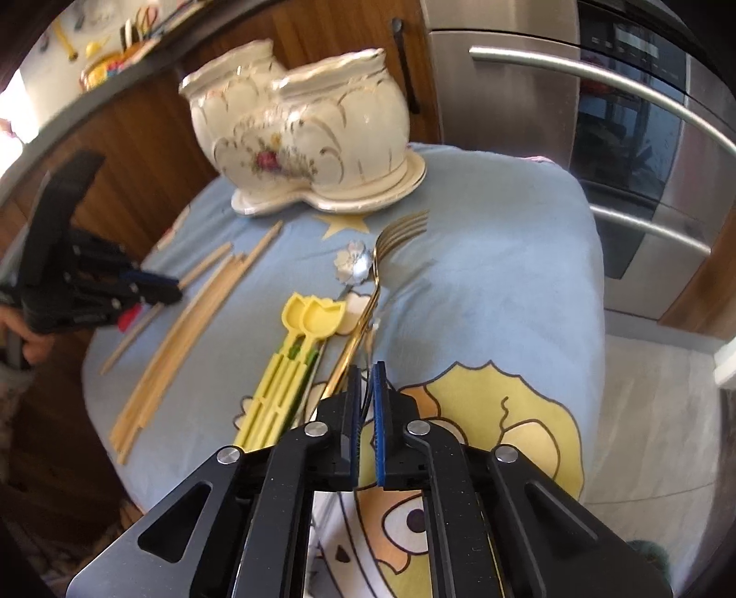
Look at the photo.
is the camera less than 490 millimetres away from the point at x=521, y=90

Yep.

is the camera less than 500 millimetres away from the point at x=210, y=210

Yep.

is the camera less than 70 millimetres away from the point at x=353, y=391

Nope.

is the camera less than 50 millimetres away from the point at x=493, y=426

Nope.

